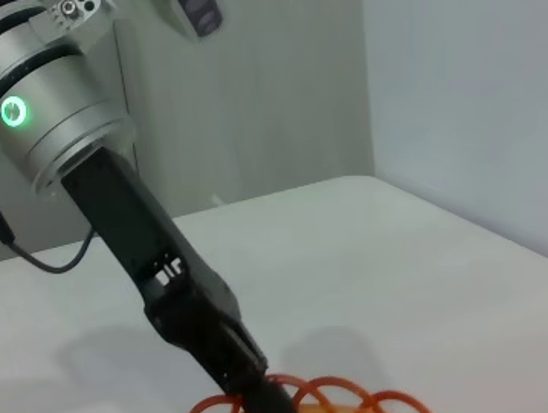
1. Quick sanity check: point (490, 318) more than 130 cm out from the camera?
nope
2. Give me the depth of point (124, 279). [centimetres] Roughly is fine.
72 cm
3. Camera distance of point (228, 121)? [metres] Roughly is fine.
1.33 m
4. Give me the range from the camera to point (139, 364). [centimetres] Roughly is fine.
60 cm
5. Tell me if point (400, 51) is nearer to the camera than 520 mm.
nope
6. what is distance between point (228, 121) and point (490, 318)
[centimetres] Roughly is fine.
76 cm
